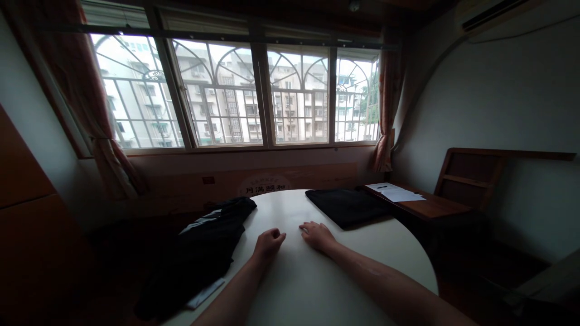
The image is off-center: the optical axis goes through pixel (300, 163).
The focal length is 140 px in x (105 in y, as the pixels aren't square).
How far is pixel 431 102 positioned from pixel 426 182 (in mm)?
1015

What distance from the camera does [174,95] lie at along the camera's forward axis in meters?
1.23

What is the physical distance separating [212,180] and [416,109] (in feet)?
7.62

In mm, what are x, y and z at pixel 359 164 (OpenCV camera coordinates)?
(823, 18, 2024)

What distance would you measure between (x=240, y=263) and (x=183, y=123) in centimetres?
150.7

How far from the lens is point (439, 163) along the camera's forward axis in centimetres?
135.6

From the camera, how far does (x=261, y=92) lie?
1.39m

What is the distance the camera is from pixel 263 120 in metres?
1.47

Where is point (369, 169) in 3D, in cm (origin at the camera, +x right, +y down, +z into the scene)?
(93.5, 10.1, 195.3)

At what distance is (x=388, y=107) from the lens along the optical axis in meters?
1.61

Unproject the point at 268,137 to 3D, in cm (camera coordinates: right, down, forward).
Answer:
(-33.5, -37.7, 154.2)

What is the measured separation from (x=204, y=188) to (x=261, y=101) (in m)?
1.30

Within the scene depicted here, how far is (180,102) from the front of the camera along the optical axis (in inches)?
48.76

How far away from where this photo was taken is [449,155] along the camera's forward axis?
1298 mm

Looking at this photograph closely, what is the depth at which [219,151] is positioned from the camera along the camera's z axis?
1524 millimetres

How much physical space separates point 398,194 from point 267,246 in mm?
1366

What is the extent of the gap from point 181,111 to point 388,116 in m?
2.07

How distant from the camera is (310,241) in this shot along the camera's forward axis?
1.456 feet
